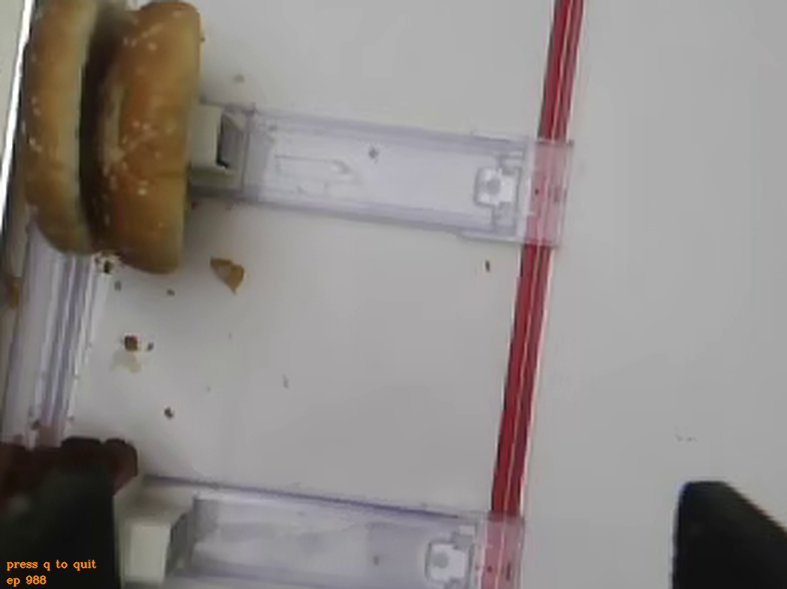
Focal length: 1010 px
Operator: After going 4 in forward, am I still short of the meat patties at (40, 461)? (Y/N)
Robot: Y
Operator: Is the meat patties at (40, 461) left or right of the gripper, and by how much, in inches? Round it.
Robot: 4 in to the left
